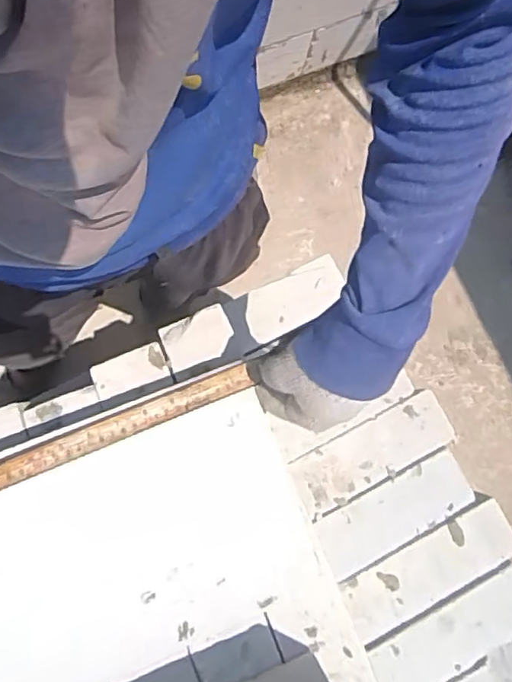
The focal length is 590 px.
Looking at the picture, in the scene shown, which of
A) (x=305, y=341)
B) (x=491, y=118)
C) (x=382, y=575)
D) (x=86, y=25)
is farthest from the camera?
(x=382, y=575)

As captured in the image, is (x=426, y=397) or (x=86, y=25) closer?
(x=86, y=25)

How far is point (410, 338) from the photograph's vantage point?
42.6 centimetres

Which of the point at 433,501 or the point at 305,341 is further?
the point at 433,501

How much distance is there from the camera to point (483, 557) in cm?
82.0

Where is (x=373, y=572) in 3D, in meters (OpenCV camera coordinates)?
(0.143, 0.276, 0.815)

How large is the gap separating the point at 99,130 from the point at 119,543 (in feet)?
1.230

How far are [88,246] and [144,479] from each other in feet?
0.822

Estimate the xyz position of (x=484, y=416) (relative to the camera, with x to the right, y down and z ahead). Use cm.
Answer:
(51.7, 15.3, 144.1)

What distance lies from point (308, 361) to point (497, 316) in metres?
1.166

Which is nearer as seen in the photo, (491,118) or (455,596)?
(491,118)

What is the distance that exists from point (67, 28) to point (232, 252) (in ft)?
1.478

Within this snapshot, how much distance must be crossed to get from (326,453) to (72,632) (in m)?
0.399

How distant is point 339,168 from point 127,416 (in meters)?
1.116

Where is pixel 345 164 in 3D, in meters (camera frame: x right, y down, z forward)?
(0.225, -0.462, 1.469)

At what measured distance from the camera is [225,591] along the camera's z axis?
533 mm

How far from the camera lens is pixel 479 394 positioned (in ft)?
4.737

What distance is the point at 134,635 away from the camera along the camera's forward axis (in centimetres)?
52.3

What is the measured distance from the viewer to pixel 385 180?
39.0 cm

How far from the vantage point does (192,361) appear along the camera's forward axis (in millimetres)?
625

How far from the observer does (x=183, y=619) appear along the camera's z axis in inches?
20.83

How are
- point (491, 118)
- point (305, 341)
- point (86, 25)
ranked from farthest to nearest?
point (305, 341), point (491, 118), point (86, 25)

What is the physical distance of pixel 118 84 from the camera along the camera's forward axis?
23.9 cm
